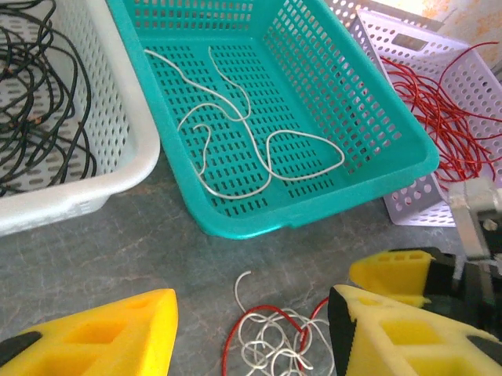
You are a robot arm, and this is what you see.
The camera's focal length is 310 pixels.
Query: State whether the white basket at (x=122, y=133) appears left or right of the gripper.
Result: Left.
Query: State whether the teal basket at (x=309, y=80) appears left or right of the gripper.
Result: Right.
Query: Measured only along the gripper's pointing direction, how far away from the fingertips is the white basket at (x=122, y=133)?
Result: ~15.1 centimetres.
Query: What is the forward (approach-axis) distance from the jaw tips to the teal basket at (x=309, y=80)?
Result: ~36.2 centimetres.
